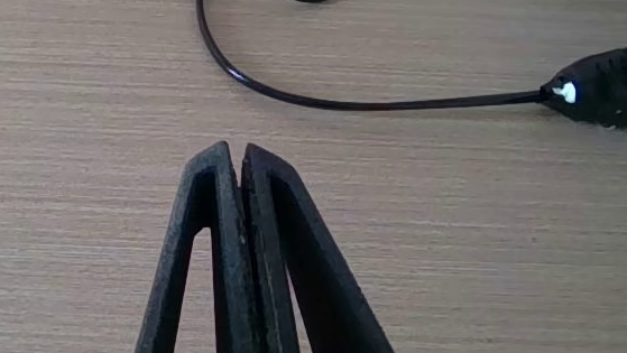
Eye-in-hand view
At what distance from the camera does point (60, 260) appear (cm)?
roughly 28.0 cm
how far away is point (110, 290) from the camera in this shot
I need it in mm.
roughly 278 mm
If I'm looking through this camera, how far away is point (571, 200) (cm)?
roughly 35.4 cm
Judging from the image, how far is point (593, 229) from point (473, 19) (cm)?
roughly 13.0 cm
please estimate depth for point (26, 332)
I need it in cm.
roughly 26.1 cm
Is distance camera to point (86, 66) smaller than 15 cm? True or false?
false
